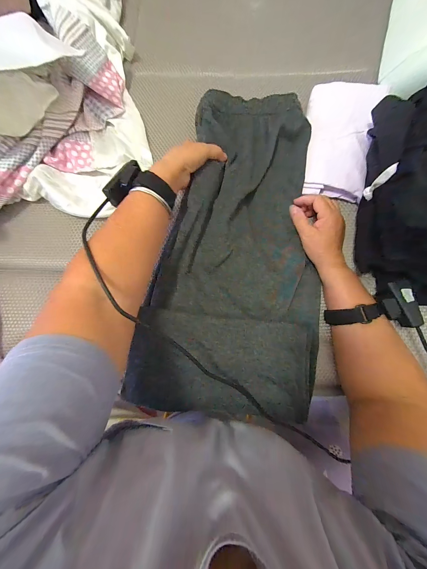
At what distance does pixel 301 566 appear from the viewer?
155mm

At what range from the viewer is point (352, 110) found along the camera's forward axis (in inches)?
14.74

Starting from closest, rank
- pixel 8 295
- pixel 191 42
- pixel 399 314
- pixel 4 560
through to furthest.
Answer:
pixel 4 560
pixel 399 314
pixel 8 295
pixel 191 42

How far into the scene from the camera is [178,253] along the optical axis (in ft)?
1.09

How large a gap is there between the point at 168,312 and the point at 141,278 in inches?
2.98

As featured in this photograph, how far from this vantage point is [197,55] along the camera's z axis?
519mm

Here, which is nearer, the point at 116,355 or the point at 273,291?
the point at 116,355

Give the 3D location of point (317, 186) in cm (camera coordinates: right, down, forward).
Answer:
(18.0, -16.9, 36.4)

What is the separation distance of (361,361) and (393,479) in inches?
4.90

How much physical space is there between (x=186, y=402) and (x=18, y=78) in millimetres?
532

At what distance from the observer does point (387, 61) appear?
42.0 cm

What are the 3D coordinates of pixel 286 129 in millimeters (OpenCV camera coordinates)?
(129, -274, 375)

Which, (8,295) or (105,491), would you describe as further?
(8,295)

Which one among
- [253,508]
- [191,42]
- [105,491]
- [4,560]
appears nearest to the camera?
[4,560]

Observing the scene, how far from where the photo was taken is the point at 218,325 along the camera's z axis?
32.2cm

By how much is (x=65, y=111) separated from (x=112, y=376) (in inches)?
18.93

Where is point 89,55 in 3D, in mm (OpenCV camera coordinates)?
(-235, -436, 402)

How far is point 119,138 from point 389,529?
2.059ft

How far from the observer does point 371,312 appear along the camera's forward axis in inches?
11.94

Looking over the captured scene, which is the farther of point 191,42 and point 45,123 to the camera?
point 191,42

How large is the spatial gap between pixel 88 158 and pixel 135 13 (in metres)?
0.42

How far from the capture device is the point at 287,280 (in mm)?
341

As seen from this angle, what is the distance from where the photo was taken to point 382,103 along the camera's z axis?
322 mm
